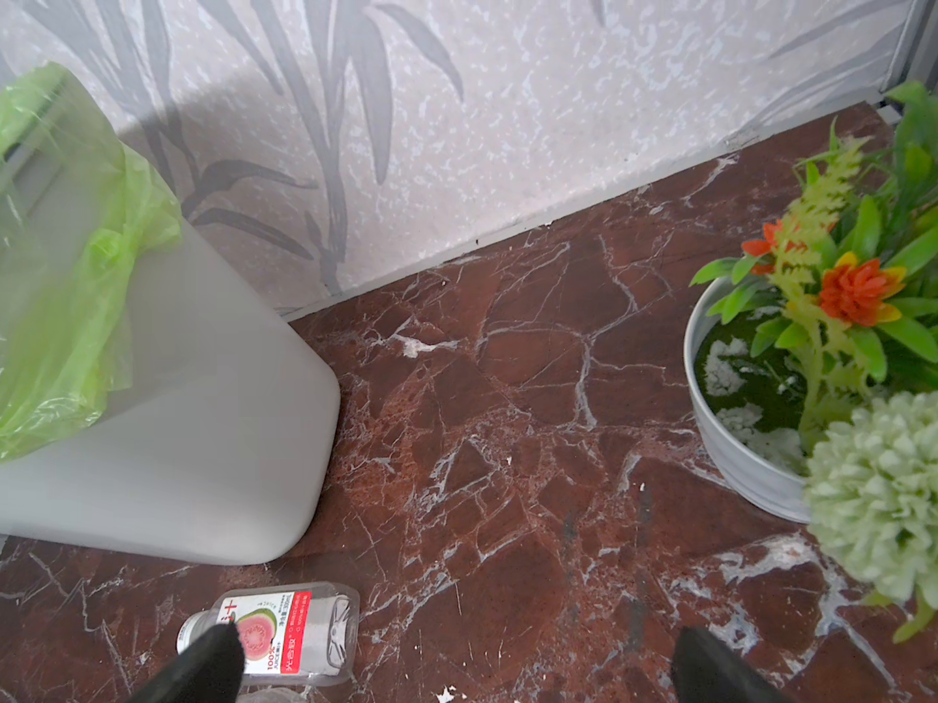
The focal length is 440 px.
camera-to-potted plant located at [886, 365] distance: 16.1 centimetres
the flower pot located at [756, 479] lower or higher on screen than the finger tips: higher
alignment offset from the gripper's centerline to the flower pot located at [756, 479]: right: 14.4 centimetres, then down: 3.8 centimetres
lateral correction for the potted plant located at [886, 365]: right
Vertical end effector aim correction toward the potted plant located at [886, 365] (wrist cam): up
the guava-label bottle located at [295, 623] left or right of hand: left
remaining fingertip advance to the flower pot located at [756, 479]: 10.3 centimetres
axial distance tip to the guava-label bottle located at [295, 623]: 16.0 centimetres
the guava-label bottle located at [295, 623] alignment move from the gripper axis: left: 11.2 centimetres, then down: 20.1 centimetres
